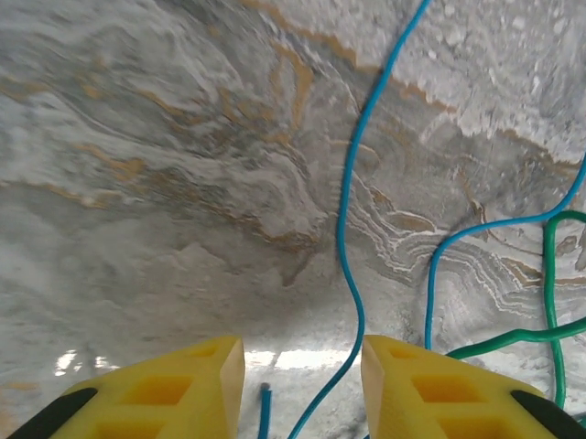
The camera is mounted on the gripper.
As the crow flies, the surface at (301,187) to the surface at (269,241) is 0.7 inches.
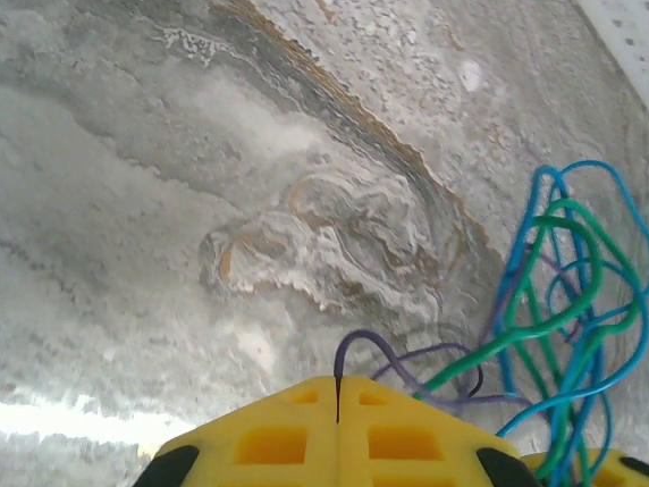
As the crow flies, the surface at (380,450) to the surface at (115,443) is 3.1 inches.
